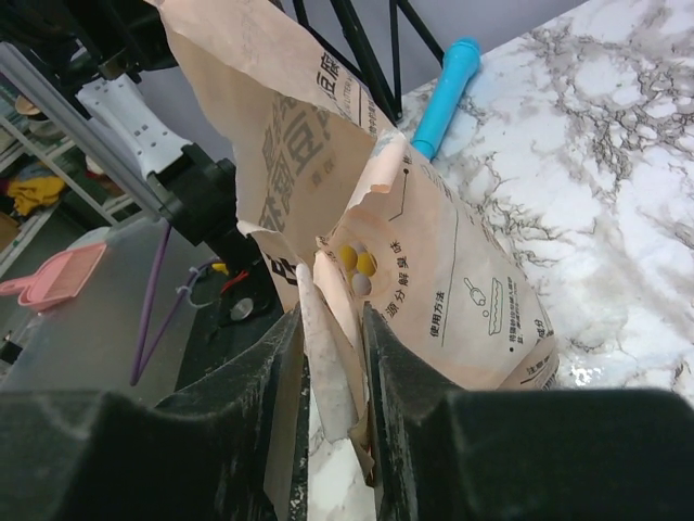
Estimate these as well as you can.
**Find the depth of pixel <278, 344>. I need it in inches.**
4.3

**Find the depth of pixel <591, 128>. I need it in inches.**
15.9

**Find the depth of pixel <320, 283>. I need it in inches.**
5.6

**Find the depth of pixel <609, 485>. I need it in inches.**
1.2

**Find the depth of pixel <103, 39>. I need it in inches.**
9.1

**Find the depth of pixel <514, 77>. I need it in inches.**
20.9

